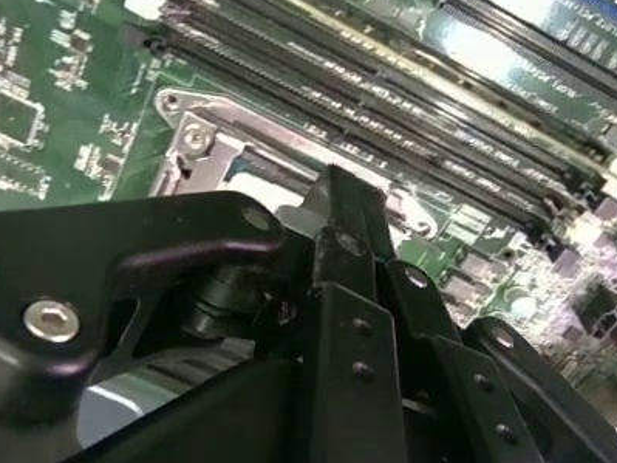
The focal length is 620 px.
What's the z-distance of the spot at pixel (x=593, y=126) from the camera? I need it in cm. 19.5 centimeters
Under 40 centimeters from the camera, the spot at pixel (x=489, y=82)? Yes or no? yes
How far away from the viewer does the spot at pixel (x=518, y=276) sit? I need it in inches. 8.7 inches
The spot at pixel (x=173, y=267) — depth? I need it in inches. 3.8 inches
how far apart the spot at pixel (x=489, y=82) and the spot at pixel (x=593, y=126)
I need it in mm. 37 millimeters
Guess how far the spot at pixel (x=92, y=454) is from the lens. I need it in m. 0.065 meters
